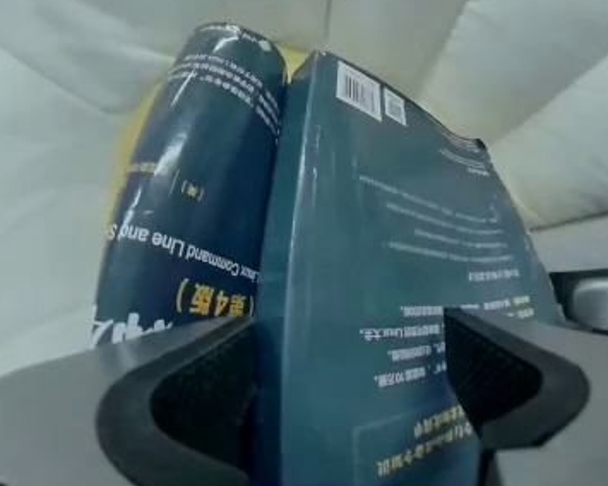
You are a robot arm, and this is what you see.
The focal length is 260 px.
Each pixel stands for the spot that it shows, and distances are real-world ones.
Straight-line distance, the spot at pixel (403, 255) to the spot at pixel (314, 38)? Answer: 0.274 m
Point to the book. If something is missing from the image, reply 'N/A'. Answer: (381, 291)
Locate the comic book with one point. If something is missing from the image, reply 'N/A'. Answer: N/A
